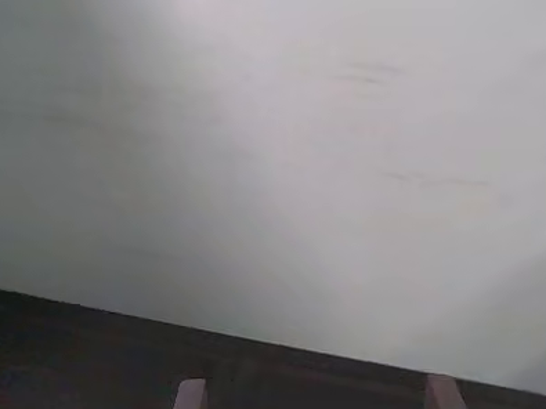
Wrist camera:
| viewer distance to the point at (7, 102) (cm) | 84 |
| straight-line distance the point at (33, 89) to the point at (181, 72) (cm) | 24 |
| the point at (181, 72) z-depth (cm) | 79 |
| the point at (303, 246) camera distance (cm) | 83 |
